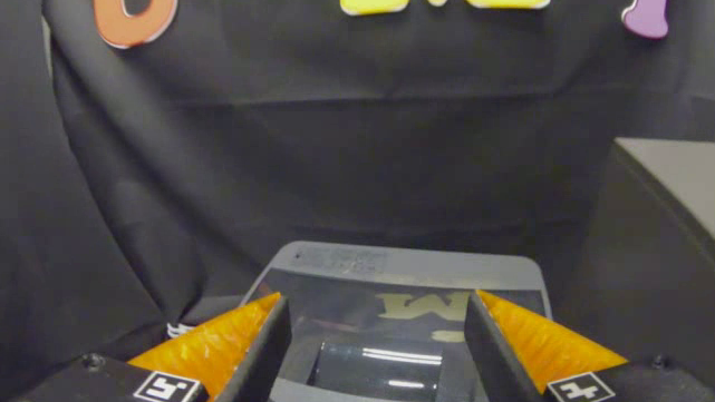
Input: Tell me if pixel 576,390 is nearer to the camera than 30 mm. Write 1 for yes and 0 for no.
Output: 0
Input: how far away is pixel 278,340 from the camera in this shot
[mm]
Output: Approximately 135 mm
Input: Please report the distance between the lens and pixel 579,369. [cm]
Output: Approximately 8.1 cm
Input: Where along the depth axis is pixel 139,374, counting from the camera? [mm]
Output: Approximately 74 mm
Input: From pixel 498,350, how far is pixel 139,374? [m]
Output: Approximately 0.112 m
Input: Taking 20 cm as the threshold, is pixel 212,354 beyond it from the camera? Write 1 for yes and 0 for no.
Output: 0
